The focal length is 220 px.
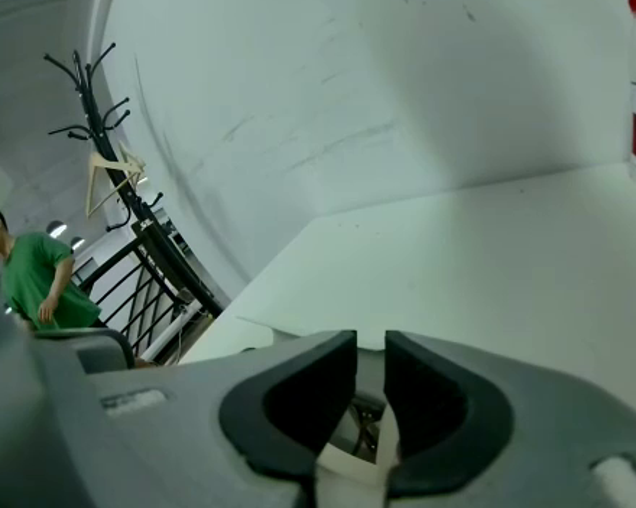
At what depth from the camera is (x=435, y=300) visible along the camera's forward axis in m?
0.19

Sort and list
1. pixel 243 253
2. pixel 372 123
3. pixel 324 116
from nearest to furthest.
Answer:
pixel 372 123, pixel 324 116, pixel 243 253

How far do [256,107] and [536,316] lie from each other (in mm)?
601

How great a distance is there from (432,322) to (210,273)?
1.54m

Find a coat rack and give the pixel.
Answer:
(94, 126)

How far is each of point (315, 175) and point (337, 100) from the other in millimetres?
174

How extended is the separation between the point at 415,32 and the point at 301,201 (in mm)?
437

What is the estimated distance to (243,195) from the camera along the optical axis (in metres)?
0.68

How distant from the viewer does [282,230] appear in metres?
0.68

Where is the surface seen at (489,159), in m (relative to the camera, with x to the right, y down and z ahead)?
(0.264, -0.143, 0.251)

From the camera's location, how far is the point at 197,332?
256.0 cm

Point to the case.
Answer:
(347,462)

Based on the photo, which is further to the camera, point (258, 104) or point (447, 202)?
point (258, 104)

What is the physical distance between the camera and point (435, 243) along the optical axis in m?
0.25

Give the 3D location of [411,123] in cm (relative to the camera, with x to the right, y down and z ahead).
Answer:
(14.5, -21.2, 29.0)

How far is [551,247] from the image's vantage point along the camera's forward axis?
0.467ft

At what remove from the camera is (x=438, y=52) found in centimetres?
19.7

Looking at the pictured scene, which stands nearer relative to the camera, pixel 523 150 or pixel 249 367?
pixel 249 367

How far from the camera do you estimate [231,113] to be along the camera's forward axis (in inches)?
19.53
